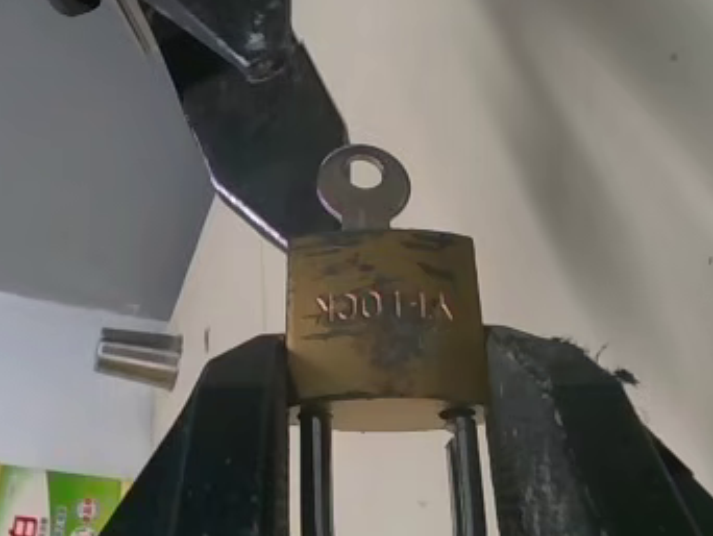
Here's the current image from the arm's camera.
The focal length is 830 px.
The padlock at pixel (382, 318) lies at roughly 10 cm from the camera.
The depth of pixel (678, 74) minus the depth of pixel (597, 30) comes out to -3 cm.
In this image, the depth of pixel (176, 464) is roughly 7 cm.
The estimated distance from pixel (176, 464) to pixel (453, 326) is 4 cm.
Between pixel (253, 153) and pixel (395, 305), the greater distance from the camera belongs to pixel (253, 153).
